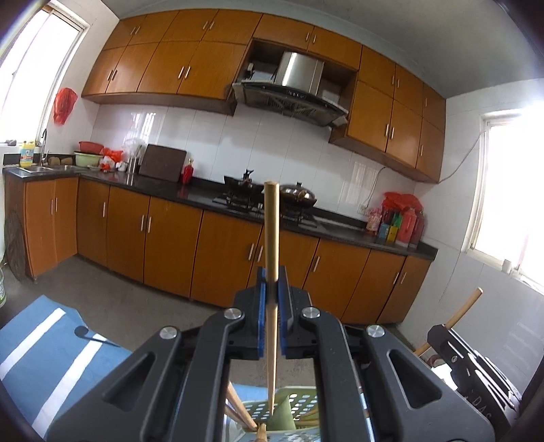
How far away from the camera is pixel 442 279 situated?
4.132 ft

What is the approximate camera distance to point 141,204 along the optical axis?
46.00 inches

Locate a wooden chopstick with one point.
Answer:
[272, 234]

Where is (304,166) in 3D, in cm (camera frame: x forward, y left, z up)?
(176.3, -28.5, 48.0)

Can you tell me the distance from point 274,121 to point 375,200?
1.212 metres

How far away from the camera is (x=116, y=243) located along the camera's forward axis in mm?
1208

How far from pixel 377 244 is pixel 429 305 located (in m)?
0.811

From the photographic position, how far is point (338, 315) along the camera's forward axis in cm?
145.6

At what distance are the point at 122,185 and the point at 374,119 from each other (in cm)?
191.6

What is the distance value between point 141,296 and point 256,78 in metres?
2.018

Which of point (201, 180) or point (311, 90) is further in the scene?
point (201, 180)

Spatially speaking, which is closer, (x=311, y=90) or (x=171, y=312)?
(x=171, y=312)

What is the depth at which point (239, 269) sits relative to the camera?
1.310 metres

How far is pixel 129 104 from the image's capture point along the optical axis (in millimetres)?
1500

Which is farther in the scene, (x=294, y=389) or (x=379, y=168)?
(x=379, y=168)

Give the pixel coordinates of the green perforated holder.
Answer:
[301,406]

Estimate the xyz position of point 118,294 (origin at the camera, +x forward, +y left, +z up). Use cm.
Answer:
(111.5, 108.1, -51.5)

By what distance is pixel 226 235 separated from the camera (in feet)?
4.121

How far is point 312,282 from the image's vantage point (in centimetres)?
137.0
